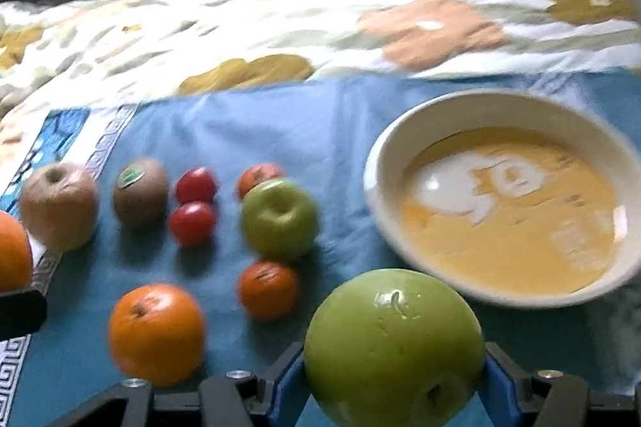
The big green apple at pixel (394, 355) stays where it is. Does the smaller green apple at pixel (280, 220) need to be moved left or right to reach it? Right
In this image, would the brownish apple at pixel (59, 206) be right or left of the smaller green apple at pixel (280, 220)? Left
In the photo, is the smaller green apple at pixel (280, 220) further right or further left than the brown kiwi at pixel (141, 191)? Right
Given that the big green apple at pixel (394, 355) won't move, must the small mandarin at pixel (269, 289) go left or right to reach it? Right
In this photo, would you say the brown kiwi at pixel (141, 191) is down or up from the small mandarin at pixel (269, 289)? Up
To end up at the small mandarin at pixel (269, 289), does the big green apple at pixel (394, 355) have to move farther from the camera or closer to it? Farther
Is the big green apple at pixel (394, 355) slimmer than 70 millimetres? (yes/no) Yes
